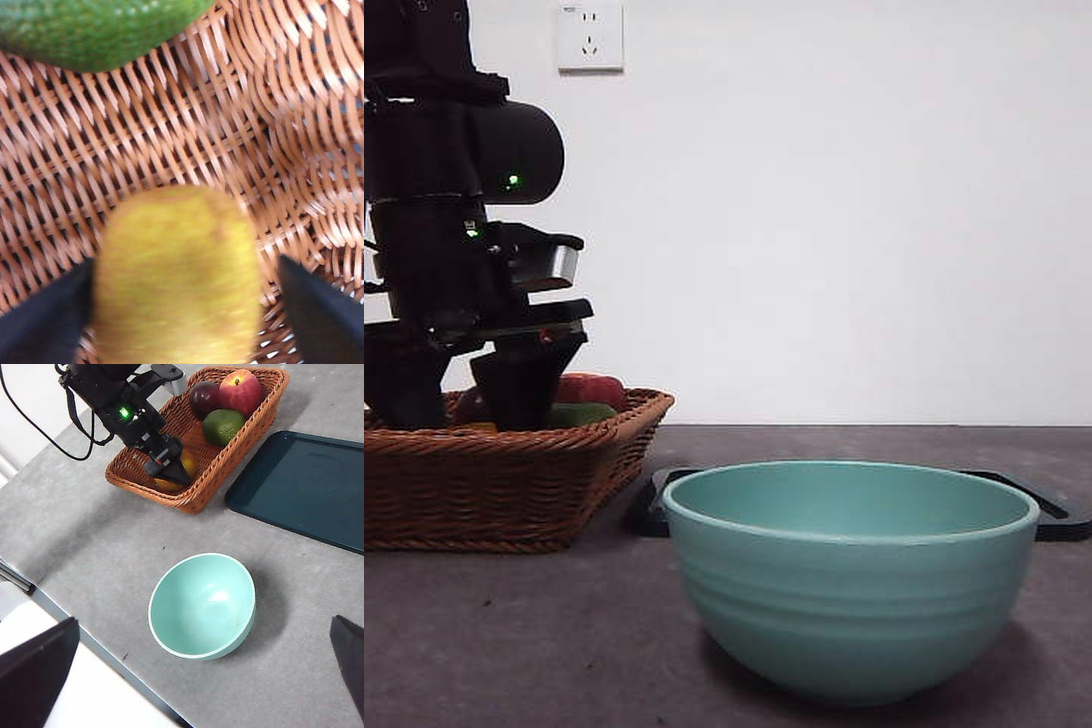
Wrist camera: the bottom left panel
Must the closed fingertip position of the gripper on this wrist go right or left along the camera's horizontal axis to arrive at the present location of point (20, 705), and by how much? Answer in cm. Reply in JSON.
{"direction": "left", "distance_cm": 5.2}

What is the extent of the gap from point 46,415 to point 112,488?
0.988 m

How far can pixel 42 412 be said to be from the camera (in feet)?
4.618

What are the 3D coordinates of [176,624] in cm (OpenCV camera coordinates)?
(-0.6, 9.1, 39.8)

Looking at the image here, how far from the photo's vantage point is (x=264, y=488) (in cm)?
48.3

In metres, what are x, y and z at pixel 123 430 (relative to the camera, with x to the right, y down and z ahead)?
(-0.075, -0.149, 0.446)

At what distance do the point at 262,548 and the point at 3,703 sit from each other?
0.380 meters

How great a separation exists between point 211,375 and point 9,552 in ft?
1.574

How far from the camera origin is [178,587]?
0.411 meters

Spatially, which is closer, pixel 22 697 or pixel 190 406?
pixel 22 697

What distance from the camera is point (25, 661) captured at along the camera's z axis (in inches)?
3.73

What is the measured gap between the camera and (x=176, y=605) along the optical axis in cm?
40.9

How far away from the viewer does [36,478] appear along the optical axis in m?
0.752

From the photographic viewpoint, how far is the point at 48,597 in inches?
21.20

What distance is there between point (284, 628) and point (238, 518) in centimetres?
17.4

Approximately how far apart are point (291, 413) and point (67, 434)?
0.518 m

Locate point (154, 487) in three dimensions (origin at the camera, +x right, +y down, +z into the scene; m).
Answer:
(-0.046, -0.098, 0.571)

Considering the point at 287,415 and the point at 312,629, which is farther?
the point at 287,415

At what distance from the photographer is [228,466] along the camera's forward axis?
50.6 cm

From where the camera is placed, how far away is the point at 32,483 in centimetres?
74.8

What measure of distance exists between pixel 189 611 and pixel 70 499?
369mm

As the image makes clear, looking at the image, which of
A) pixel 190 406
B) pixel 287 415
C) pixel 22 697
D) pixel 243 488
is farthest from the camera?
pixel 190 406

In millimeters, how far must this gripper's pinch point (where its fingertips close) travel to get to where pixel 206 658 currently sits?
223

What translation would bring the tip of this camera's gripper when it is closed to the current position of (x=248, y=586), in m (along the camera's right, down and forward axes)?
(0.063, 0.015, 0.244)

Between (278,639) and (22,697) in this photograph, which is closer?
(22,697)

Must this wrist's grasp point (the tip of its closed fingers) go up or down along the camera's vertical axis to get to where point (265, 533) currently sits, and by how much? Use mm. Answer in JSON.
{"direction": "up", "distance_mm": 46}

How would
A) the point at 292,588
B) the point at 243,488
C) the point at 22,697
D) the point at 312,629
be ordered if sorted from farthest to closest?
1. the point at 243,488
2. the point at 292,588
3. the point at 312,629
4. the point at 22,697
